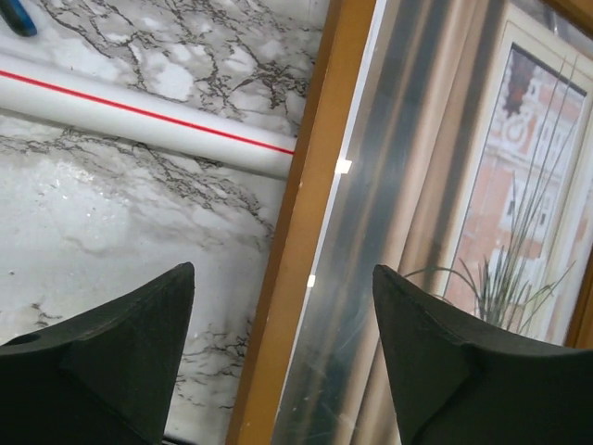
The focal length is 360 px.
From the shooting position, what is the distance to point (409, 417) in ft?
0.334

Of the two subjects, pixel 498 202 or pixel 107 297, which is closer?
pixel 107 297

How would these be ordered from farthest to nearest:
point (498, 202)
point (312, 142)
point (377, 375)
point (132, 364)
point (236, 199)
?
point (498, 202)
point (377, 375)
point (236, 199)
point (312, 142)
point (132, 364)

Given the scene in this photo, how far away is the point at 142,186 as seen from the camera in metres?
0.209

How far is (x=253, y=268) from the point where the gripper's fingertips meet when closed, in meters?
0.093

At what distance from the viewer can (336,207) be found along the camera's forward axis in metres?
0.228

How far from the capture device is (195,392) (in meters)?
0.226

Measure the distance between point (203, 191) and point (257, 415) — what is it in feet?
0.439

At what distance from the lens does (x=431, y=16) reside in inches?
9.40

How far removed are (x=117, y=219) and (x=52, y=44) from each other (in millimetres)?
97

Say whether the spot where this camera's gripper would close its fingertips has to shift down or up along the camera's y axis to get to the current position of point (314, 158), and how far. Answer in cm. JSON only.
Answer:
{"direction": "up", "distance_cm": 5.6}

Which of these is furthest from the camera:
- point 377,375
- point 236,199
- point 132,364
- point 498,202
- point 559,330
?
point 559,330

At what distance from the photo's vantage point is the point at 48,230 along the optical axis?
0.192 metres

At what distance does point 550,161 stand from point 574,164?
0.031 m

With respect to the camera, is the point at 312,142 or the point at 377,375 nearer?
the point at 312,142

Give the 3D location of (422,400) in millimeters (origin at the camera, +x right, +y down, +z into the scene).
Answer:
(31, 44, 90)

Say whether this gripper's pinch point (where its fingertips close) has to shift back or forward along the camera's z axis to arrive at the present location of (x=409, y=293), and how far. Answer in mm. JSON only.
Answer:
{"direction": "back", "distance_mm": 40}

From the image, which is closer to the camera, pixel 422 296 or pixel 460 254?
pixel 422 296

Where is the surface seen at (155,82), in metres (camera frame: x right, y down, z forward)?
(-0.084, -0.084, 0.210)

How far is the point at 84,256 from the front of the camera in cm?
19.9

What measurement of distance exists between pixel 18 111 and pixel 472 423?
23.4 cm

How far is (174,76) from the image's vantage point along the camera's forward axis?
0.703 feet

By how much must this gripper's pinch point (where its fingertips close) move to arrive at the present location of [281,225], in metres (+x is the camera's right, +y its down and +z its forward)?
(-0.004, -0.020, 0.057)

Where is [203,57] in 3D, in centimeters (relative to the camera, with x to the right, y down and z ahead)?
(-5.9, -10.3, 22.0)

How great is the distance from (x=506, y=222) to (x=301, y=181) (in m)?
0.194

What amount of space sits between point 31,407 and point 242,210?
0.587 ft

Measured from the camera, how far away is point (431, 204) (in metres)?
0.259
